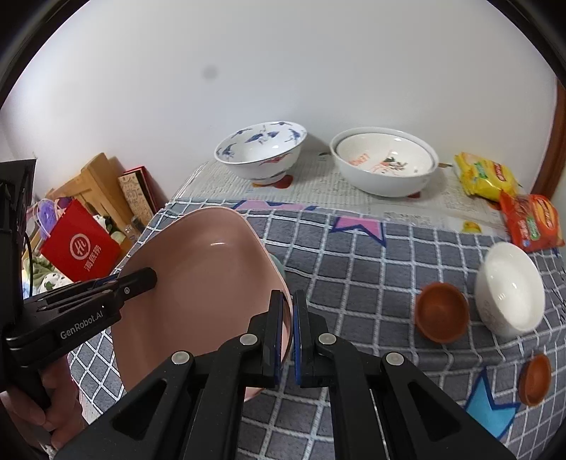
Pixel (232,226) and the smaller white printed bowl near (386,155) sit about 37.7 centimetres from each other.
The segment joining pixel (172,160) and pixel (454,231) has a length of 73.1 centimetres.
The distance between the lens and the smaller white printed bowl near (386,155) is 39.2 centimetres.
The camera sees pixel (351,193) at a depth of 36.1 centimetres.
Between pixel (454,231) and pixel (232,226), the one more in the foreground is pixel (232,226).
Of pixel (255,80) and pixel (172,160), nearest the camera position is pixel (255,80).
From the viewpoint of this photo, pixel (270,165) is 34.5 centimetres away.
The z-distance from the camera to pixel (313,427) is 15.4 centimetres.
